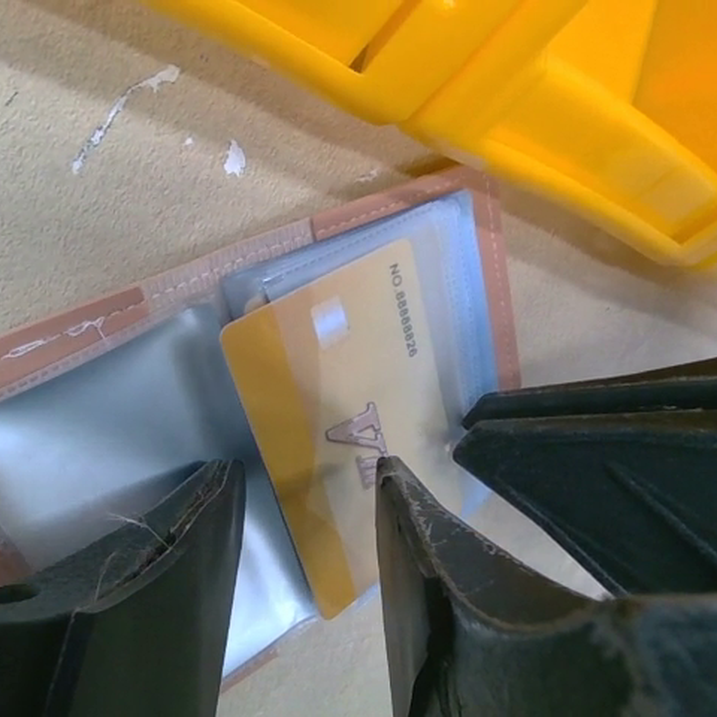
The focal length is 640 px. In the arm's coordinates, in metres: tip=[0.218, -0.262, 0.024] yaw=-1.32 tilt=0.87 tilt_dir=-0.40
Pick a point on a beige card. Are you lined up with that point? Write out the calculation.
Beige card: pixel (327, 351)
Going straight down, the gripper lands at: (285, 462)
Offset right in the image: about 0.012 m
Offset up in the image: about 0.027 m
Image right, in the arm's axes = (cos(yaw), sin(yaw)) = (cos(-1.32), sin(-1.32)) = (0.248, -0.969)
Image up, in the arm's axes = (-sin(yaw), cos(yaw)) = (0.969, 0.248)
Move = offset right * image right + offset up * image up = 0.012 * (0.248, -0.969) + 0.027 * (0.969, 0.248) = (0.029, -0.005) m
Goal = tip + move = (0.218, -0.262) + (0.029, -0.005) = (0.247, -0.267) m
Distance to move = sqrt(0.029^2 + (-0.005)^2) = 0.029 m
Lined up (within 0.02 m)? 0.029 >= 0.02, so no
